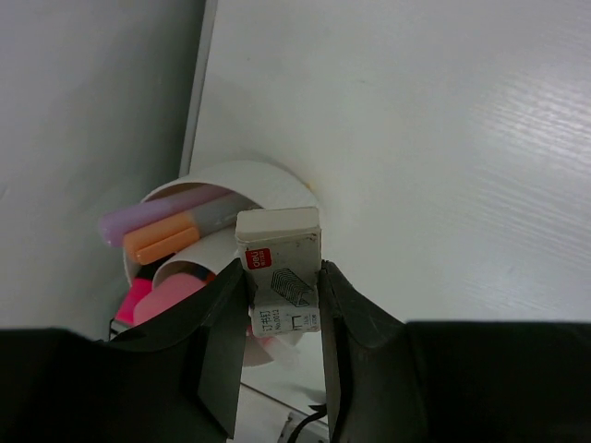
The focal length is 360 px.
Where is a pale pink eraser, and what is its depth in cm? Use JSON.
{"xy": [177, 286], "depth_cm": 21.6}
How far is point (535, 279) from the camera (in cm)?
28.0
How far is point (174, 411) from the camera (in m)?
0.065
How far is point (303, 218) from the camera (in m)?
0.128
